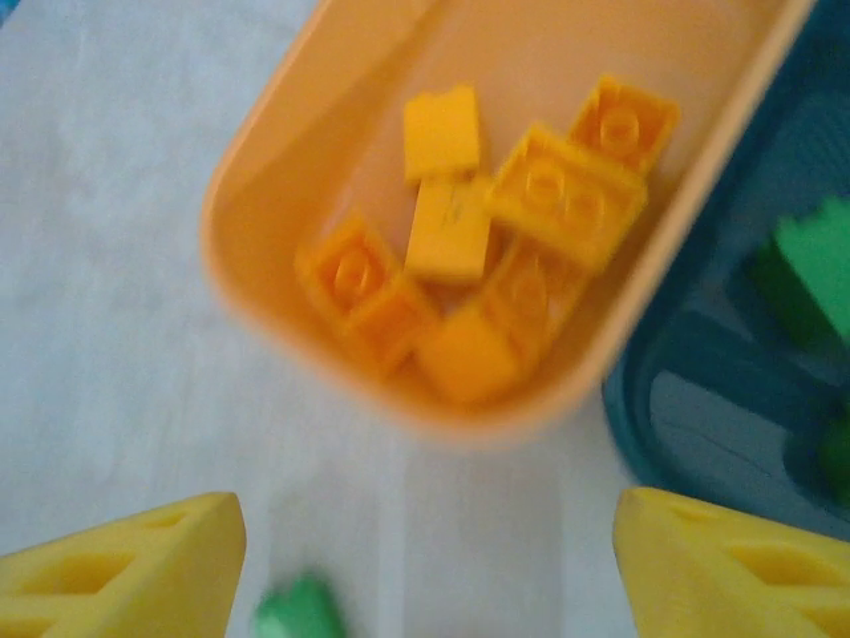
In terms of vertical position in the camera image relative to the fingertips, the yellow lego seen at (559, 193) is further up.
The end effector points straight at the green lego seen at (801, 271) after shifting 0.13 metres right and 0.01 metres up.
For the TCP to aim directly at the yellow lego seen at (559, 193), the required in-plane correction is 0.05 metres right and 0.03 metres up.
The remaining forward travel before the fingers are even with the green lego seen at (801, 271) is 0.10 metres.
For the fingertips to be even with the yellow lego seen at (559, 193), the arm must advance 0.12 metres.
